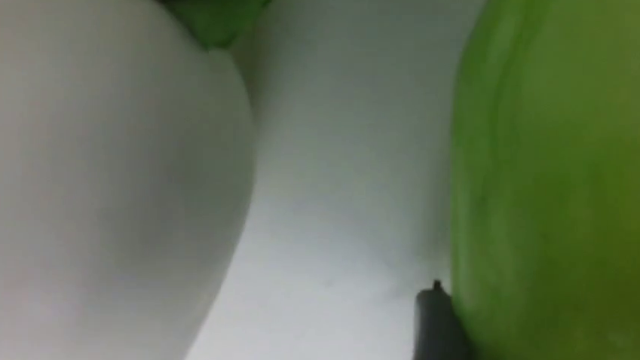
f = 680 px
The distance from the camera to the green cucumber seen at (620, 159) comes out to 0.083 meters.
Relative to the camera, the surface at (179, 245) sits at a depth of 0.097 meters.
From the viewpoint of this photo, the surface at (225, 163) is 0.101 meters away.
In the real scene, the surface at (298, 90) and the surface at (25, 154) are separated by 0.052 meters, point to point.
